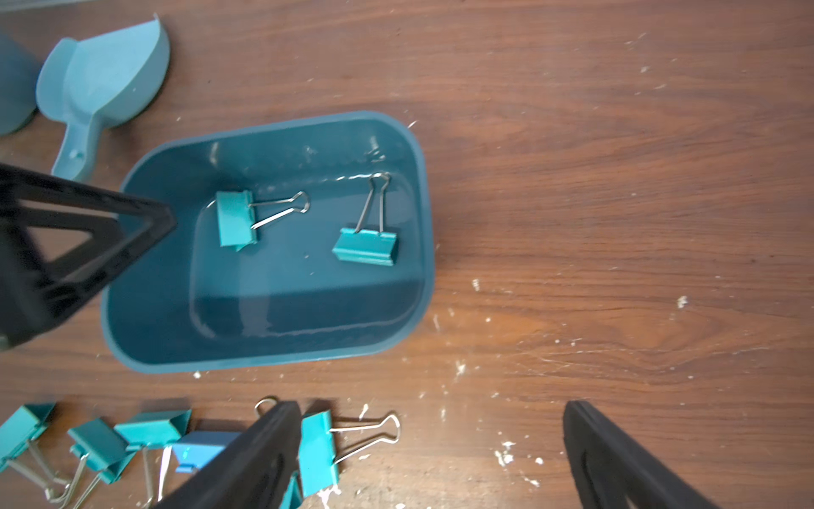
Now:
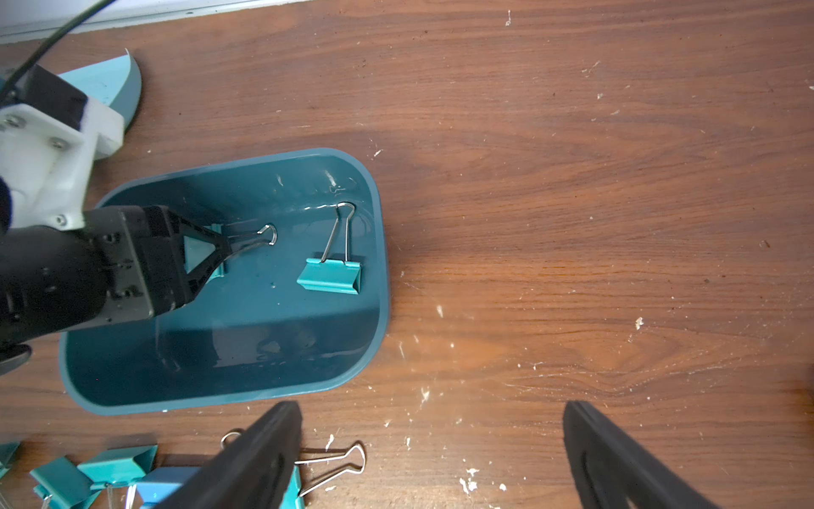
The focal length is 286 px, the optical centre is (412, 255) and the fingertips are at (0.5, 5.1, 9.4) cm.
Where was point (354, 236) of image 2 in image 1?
[388, 207]
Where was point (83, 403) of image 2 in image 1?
[126, 361]
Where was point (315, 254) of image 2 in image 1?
[349, 225]
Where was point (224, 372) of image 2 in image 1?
[259, 338]
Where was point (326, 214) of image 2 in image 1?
[359, 184]
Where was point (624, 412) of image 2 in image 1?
[665, 390]
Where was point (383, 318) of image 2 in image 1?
[427, 292]
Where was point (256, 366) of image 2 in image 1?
[291, 334]
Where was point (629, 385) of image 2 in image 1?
[671, 364]
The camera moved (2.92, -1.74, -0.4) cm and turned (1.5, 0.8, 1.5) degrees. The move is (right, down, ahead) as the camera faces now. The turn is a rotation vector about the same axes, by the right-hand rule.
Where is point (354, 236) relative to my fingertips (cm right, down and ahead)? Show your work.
Same point in image 1: (388, 207)
Lens distortion: small
With the camera's turn undone = (388, 207) rotated by (-1.5, -0.8, -1.5) degrees = (383, 215)
Parallax in x = 383 − 354 = 29 px
Pixels from centre = 383 − 412 = -29 px
Depth = (focal length × move right − pixels from centre × move ahead) ÷ parallax = (286 × 2.92 − (-29) × (-0.4)) ÷ 29 = (835.12 − 11.6) ÷ 29 = 823.52 ÷ 29 = 28.4 cm
Right of the camera ≈ -5.7 cm
Down from the camera ≈ -1.7 cm
From the fingertips = (right, down, depth) − fingertips = (-5.7, -1.7, 28.4) − (0.5, 5.1, 9.4) = (-6.2, -6.8, 19.0) cm
Between the fingers? no
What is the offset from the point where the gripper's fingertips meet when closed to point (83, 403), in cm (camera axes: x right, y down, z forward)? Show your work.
Same point in image 1: (126, 361)
Lens distortion: small
With the camera's turn undone = (126, 361) rotated by (-1.5, -0.8, -1.5) degrees = (118, 379)
Parallax in x = 118 − 83 = 35 px
Pixels from centre = 118 − 412 = -294 px
Depth = (focal length × move right − pixels from centre × move ahead) ÷ parallax = (286 × 2.92 − (-294) × (-0.4)) ÷ 35 = (835.12 − 117.6) ÷ 35 = 717.52 ÷ 35 = 20.5 cm
Right of the camera ≈ -23.7 cm
Down from the camera ≈ 9.9 cm
From the fingertips = (right, down, depth) − fingertips = (-23.7, 9.9, 20.5) − (0.5, 5.1, 9.4) = (-24.2, 4.8, 11.1) cm
Between the fingers? no
